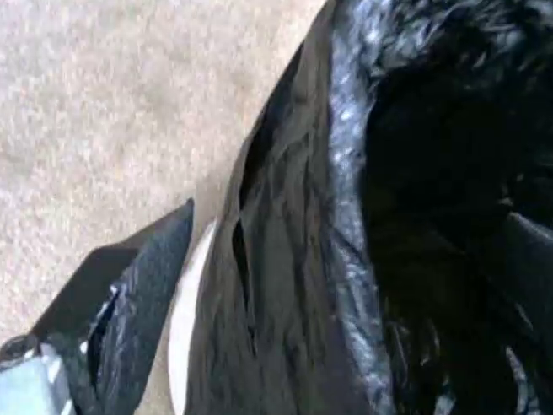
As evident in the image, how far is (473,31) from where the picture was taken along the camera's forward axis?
213 millimetres

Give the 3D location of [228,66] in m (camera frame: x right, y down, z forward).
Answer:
(-0.048, -0.109, 0.436)

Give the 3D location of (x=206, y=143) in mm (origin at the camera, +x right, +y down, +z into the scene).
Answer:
(-65, -45, 404)

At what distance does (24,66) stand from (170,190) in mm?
131

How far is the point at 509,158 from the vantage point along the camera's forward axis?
260mm

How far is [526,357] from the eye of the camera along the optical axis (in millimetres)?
259

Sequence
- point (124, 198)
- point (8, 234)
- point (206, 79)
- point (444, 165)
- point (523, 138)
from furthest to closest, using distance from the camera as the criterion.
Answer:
point (206, 79), point (124, 198), point (8, 234), point (444, 165), point (523, 138)

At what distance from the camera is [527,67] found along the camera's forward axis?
0.746ft

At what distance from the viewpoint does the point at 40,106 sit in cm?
34.7

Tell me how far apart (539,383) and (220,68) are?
34.8 centimetres

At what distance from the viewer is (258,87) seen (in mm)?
446

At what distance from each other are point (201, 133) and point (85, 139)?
9.9cm

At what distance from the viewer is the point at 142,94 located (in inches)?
15.27

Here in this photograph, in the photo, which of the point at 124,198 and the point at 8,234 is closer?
the point at 8,234

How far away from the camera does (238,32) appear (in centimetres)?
45.3

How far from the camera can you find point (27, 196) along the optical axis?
1.077ft

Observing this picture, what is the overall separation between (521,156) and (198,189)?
0.877 feet

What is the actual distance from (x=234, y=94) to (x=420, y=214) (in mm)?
213

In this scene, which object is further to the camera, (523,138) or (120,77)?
(120,77)

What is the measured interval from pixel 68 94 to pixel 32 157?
0.05 meters

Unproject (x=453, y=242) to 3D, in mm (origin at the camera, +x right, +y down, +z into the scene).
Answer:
(138, 20, 306)

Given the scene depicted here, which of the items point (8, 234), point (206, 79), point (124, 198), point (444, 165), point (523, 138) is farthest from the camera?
point (206, 79)
